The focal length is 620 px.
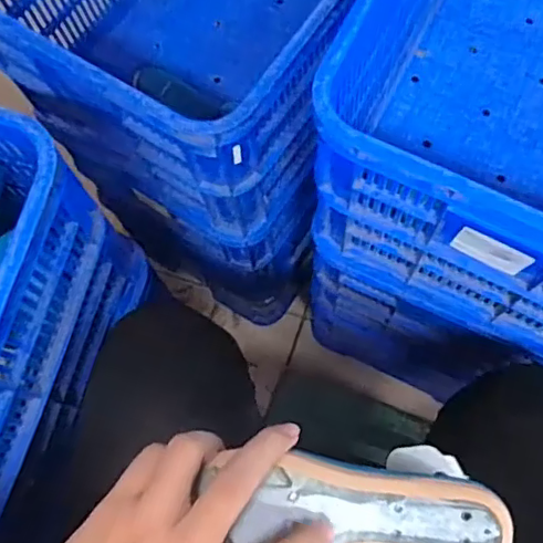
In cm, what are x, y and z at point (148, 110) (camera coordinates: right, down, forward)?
(-11.6, -15.9, 62.0)

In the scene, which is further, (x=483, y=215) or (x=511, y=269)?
(x=511, y=269)

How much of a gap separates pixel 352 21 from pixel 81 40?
572 millimetres

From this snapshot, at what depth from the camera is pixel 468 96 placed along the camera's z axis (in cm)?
89.4

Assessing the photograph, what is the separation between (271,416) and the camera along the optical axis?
1323 mm

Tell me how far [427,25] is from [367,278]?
38.2 centimetres

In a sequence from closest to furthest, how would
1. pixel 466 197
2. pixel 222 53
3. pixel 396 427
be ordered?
pixel 466 197 < pixel 222 53 < pixel 396 427

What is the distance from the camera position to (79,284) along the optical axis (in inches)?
26.12

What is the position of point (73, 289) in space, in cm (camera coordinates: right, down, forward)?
(-19.8, 1.7, 66.1)

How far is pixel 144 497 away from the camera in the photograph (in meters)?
0.328

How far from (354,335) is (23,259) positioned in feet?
2.748

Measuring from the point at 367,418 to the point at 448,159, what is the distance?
616 mm

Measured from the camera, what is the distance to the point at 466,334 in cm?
96.6

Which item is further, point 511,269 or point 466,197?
point 511,269

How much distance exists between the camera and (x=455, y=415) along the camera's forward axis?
2.159 ft

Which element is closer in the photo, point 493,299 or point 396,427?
point 493,299

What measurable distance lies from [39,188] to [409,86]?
57.8 cm

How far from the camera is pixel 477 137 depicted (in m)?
0.872

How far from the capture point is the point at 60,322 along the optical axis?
0.652 metres

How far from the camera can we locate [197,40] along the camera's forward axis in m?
1.024

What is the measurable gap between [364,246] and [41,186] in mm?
393

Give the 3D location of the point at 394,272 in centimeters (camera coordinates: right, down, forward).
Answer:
(16.4, 0.0, 80.2)

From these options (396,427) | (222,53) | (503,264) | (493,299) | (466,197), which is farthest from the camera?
(396,427)
